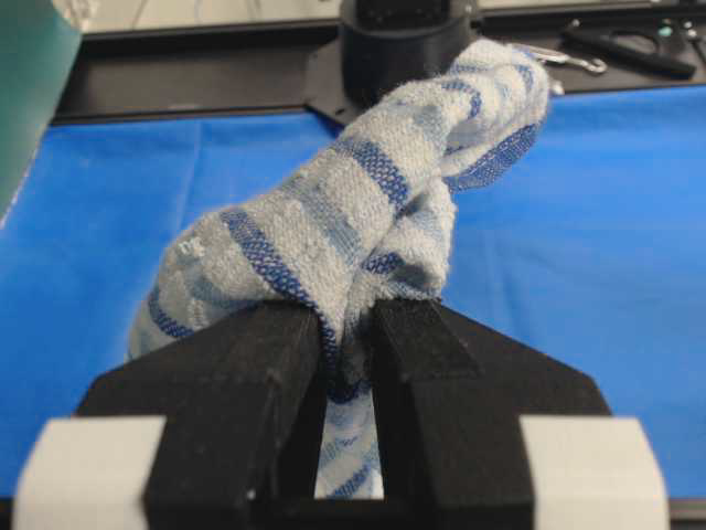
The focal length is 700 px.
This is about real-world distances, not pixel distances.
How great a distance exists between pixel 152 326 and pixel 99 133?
26.20 inches

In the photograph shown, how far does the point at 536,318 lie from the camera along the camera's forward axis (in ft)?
0.395

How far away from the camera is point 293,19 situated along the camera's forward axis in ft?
2.844

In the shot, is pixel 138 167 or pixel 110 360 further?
pixel 138 167

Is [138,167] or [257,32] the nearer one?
[138,167]

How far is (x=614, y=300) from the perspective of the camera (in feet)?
1.686

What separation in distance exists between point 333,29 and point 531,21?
9.26 inches

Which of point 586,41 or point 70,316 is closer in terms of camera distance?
point 70,316

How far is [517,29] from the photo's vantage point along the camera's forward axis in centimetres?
83.7

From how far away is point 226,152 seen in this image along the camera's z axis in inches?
27.34

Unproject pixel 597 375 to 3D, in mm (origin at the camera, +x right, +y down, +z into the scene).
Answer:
(35, 16, 94)

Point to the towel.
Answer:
(363, 210)

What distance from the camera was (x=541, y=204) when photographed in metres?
0.600

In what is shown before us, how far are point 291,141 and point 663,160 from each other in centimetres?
34.7

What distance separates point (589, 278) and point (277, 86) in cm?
41.9

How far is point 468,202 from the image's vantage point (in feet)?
1.996

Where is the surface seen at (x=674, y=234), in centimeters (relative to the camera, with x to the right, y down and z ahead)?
(26.7, -2.0, 56.0)

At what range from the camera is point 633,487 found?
0.086 m
